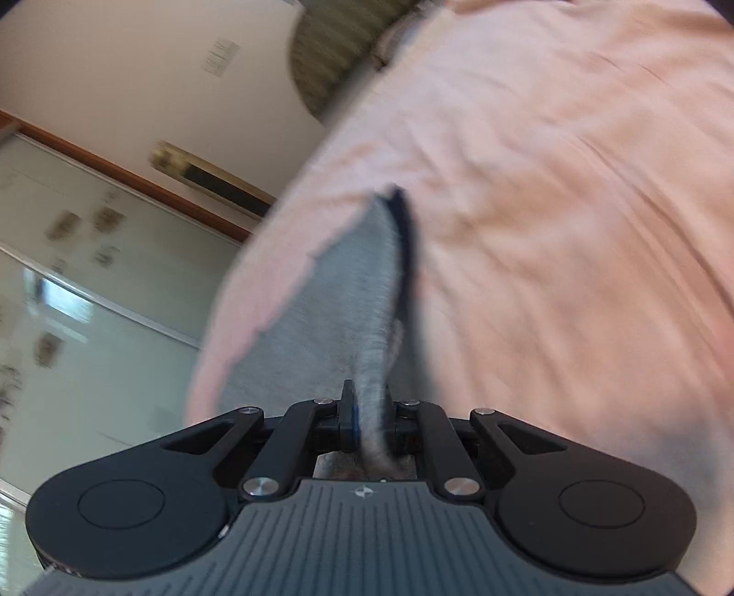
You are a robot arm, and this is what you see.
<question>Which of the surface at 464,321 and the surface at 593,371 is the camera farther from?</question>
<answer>The surface at 464,321</answer>
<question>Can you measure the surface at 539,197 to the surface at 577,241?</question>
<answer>43 mm</answer>
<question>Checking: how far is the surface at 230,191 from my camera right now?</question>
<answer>1330 mm</answer>
